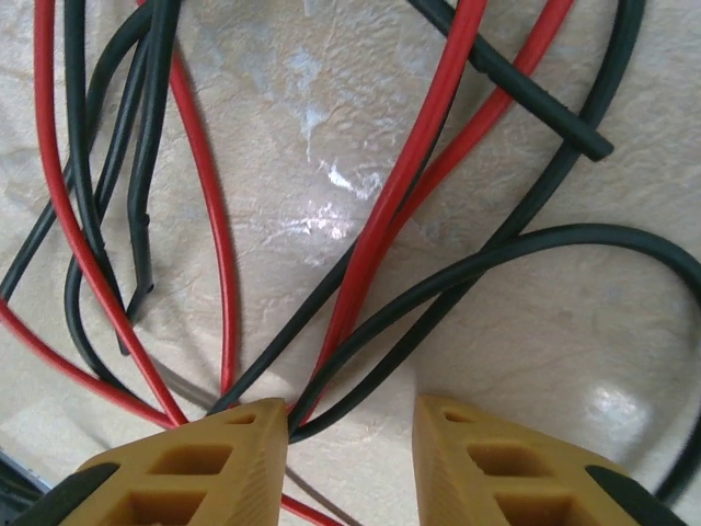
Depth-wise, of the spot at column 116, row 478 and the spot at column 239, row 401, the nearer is the spot at column 116, row 478.
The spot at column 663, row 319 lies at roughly 7.0 cm from the camera.
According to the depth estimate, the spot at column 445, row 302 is 7.9 cm from the camera.
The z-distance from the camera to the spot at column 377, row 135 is 7.6 cm.
